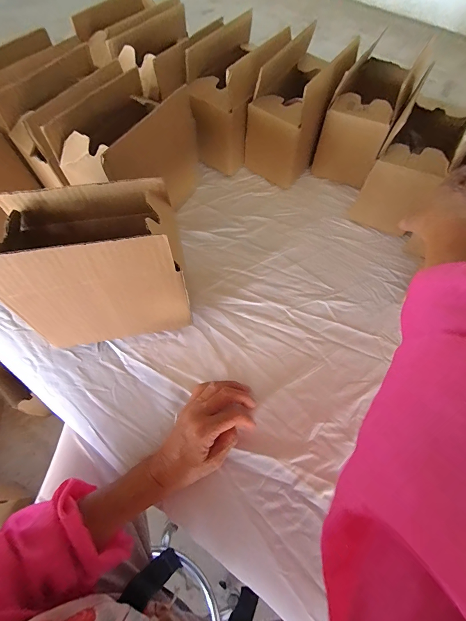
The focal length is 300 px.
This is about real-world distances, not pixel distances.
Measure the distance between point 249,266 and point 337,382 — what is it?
0.670 ft

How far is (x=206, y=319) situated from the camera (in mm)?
404

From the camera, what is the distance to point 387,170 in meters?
0.393

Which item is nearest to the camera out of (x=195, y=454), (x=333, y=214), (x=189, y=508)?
(x=195, y=454)

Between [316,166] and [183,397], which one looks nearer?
[183,397]

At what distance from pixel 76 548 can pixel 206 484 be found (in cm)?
13.3

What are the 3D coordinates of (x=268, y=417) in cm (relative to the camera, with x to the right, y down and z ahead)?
(4.3, 12.9, 35.7)

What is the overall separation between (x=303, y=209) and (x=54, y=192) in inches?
14.60

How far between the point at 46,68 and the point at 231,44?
285mm

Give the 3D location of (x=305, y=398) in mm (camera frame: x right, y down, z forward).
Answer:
(90, 109, 368)

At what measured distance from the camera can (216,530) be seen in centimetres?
33.2

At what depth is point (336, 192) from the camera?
0.536m

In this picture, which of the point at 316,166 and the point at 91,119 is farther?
the point at 316,166

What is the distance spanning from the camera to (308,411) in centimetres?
36.1

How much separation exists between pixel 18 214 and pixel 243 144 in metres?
0.351

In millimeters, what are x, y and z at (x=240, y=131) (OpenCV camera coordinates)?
(12, -283, 470)

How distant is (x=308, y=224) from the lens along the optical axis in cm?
49.2

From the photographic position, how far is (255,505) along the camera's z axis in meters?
0.322

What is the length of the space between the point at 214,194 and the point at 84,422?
40.5cm

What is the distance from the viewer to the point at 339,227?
0.493 meters

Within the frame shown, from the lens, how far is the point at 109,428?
363mm

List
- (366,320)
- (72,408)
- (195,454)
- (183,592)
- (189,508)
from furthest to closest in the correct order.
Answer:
(183,592)
(366,320)
(72,408)
(189,508)
(195,454)

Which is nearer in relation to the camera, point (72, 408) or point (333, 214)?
point (72, 408)
